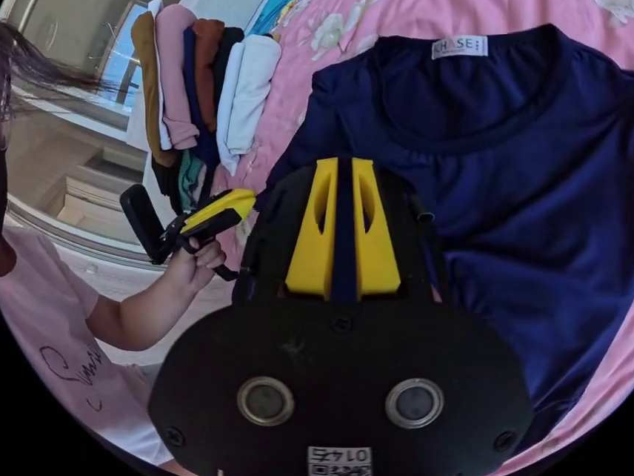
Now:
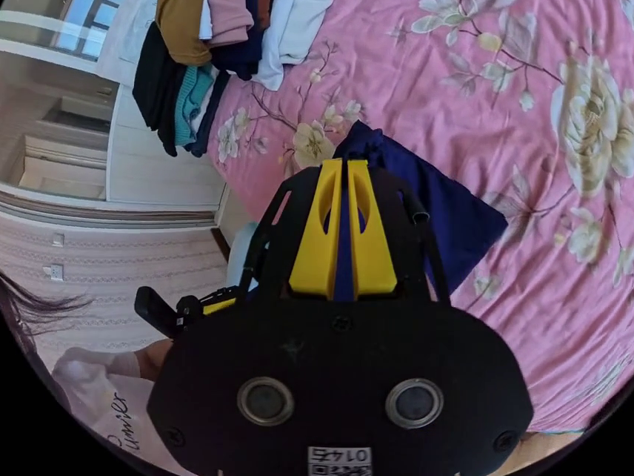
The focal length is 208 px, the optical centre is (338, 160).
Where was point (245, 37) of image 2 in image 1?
[195, 143]
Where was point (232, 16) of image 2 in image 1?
[181, 130]
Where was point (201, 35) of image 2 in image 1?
[163, 147]
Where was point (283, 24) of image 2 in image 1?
[226, 125]
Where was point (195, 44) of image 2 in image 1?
[160, 152]
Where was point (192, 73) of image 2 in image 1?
[186, 157]
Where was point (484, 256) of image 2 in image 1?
hidden
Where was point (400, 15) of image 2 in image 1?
[295, 108]
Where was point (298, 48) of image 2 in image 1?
[242, 141]
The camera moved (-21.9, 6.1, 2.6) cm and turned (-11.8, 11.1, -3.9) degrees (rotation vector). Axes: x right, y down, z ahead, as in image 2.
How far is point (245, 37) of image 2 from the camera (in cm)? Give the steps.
Same point in image 1: (195, 143)
Lens distortion: too large to triangulate
Depth ~ 26.8 cm
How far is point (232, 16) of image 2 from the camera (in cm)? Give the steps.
Same point in image 1: (181, 130)
Lens distortion: too large to triangulate
Depth ~ 23.6 cm
